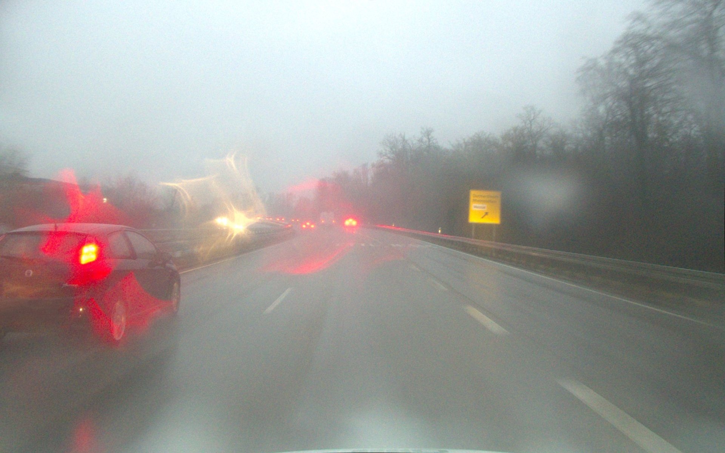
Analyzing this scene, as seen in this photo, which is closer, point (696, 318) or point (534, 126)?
point (696, 318)

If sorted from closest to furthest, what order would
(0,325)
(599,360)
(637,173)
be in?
(0,325), (599,360), (637,173)

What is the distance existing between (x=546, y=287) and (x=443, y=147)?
11.9 meters

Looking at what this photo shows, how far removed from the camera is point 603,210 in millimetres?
27513

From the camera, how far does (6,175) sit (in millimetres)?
37831

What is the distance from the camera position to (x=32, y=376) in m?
5.57

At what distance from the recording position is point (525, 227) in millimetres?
43163

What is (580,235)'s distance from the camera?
3048cm

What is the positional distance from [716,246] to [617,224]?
28.5 feet

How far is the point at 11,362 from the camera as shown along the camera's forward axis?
18.1ft

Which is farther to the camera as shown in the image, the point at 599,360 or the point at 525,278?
the point at 525,278

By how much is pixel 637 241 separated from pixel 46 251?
21.7m

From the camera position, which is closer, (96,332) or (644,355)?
(96,332)

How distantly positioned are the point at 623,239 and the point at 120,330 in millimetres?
23174

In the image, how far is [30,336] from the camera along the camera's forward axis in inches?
217

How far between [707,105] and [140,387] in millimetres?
39185

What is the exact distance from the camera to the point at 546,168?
42.8 metres

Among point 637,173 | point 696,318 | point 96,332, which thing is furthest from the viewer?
point 637,173

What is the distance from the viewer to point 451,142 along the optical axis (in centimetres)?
4376

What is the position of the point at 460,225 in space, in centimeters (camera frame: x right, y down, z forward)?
(666, 16, 4388)

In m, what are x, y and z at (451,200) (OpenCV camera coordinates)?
(5.96, -1.54, 43.91)

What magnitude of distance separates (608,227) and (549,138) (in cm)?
1674

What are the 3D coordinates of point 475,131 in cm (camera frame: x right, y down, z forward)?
(760, -618, 4338)
